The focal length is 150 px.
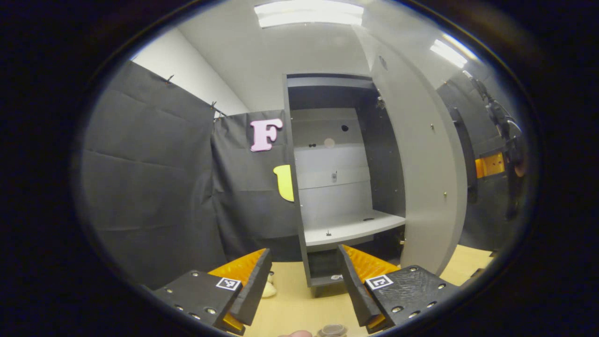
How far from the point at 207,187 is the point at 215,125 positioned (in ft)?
2.192

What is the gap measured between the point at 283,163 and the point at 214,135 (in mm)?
702

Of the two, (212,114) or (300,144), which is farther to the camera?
(212,114)

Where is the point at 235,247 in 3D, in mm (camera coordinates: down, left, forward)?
(687, 497, 949)

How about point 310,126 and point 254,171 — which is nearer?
point 310,126

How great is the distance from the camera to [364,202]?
27.11 inches

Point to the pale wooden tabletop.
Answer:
(299, 304)

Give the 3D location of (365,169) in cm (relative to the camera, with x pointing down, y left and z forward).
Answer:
(-0.7, -33.9, 71.1)

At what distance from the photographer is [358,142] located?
73.5 cm

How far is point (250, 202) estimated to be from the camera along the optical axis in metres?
1.019

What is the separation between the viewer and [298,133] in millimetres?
742

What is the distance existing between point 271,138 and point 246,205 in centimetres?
64.2

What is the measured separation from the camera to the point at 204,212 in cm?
91.1

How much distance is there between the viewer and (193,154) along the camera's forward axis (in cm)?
94.0

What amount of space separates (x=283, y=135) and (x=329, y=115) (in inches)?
21.51

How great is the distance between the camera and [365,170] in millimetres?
710

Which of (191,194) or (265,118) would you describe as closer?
(191,194)

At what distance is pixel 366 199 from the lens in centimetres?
69.0
